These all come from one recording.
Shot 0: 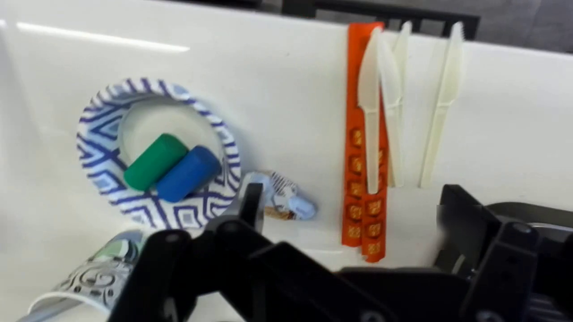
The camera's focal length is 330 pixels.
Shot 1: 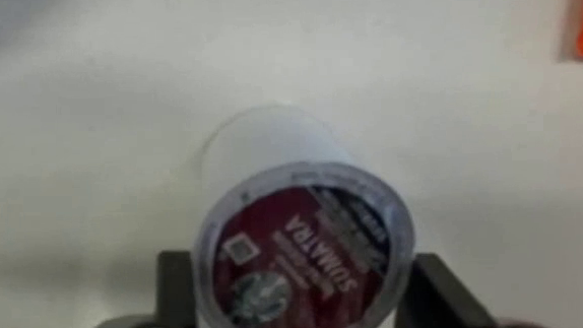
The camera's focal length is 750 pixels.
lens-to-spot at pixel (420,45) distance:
7.6 inches
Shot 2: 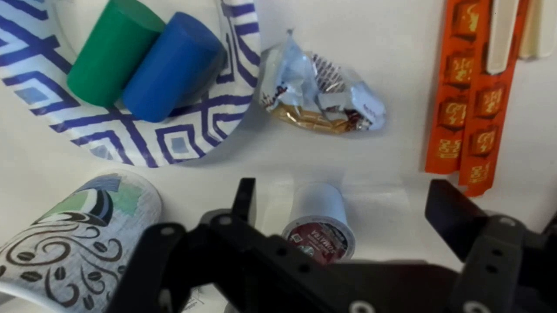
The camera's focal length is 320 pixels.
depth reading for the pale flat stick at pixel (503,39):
6.4 inches
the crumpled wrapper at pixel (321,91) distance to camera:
7.2 inches
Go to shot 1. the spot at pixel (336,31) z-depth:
7.4 inches
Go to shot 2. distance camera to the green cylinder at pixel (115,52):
6.9 inches
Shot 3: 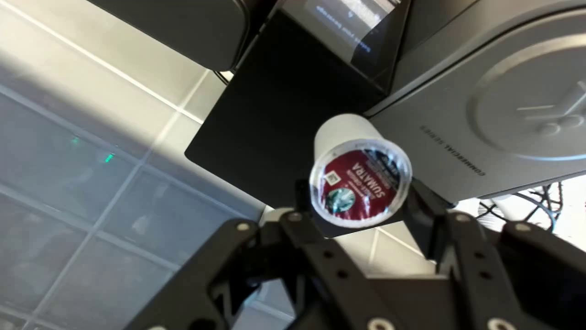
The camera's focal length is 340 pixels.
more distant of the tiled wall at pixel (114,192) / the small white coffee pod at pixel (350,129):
the tiled wall
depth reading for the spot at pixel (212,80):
21.9 inches
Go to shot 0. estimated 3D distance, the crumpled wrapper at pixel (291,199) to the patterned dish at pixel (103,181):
7.1 inches
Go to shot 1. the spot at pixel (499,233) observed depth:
8.9 inches
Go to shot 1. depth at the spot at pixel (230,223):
6.0 inches
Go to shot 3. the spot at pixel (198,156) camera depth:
13.6 inches
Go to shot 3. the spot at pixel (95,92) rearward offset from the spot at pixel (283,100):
8.9 inches
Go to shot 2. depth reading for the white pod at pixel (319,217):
7.8 inches
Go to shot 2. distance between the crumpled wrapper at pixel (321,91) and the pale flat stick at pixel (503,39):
3.8 inches
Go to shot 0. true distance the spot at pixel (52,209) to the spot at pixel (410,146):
15.7 inches
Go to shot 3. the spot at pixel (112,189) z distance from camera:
16.8 inches
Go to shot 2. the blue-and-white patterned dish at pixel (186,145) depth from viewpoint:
7.5 inches
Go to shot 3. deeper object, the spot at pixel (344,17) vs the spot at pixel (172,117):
the spot at pixel (172,117)
